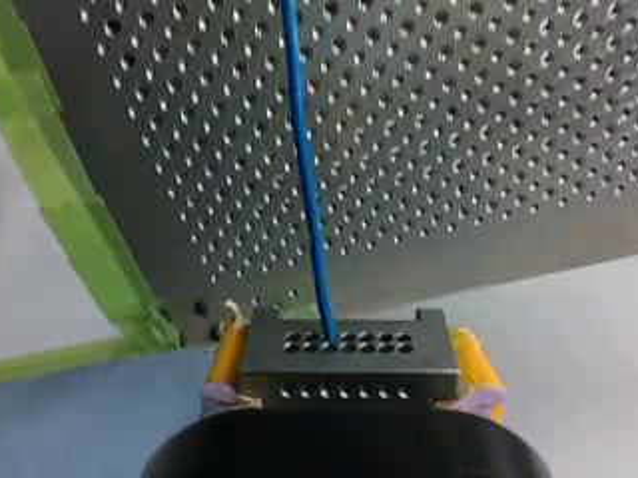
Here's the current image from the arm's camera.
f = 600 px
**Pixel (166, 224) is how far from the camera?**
About 42.3 cm.

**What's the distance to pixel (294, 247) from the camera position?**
About 43.9 cm.

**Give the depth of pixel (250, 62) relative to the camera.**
About 35.7 cm.

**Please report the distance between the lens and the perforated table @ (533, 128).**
About 38.9 cm.

